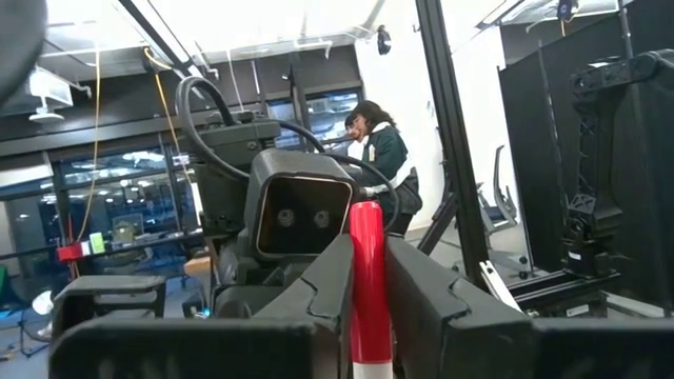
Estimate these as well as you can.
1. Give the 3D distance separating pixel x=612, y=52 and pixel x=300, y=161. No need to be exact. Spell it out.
two hundred forty-seven centimetres
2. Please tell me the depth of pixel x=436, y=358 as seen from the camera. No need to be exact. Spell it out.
seven centimetres
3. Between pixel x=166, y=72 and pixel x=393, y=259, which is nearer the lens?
pixel x=393, y=259
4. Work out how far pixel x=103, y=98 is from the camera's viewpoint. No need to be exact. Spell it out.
four hundred twenty-two centimetres
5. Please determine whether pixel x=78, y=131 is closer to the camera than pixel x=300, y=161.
nope
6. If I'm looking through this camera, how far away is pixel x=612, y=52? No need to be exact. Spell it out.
one hundred ninety centimetres
